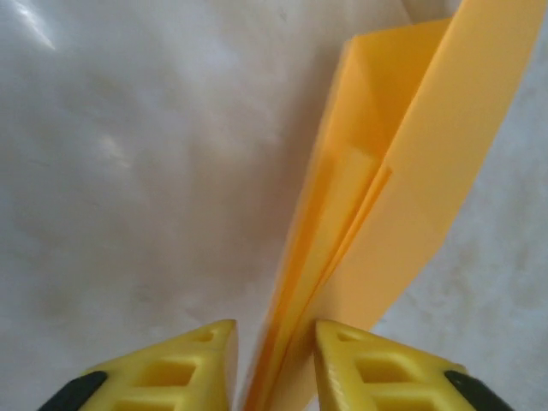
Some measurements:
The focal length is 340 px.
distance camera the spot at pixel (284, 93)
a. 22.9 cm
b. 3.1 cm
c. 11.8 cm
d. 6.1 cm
c
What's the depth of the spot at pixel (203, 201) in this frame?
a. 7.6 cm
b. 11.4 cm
b
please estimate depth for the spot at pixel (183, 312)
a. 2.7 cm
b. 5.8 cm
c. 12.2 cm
c
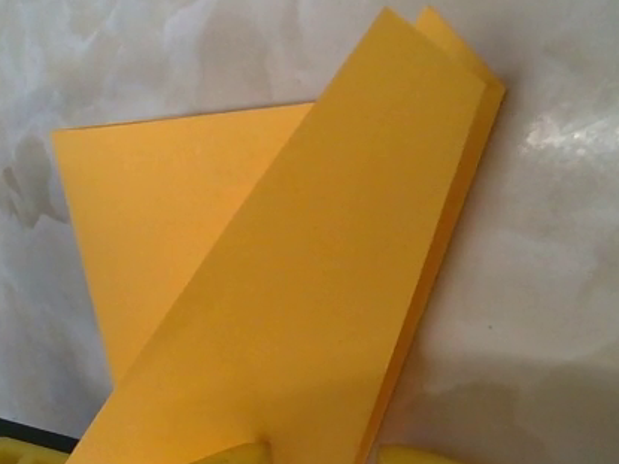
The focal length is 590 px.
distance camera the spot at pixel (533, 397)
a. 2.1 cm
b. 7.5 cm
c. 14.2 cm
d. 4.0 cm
b
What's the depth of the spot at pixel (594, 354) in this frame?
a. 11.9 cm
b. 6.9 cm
b
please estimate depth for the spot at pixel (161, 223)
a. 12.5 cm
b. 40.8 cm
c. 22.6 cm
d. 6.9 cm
a
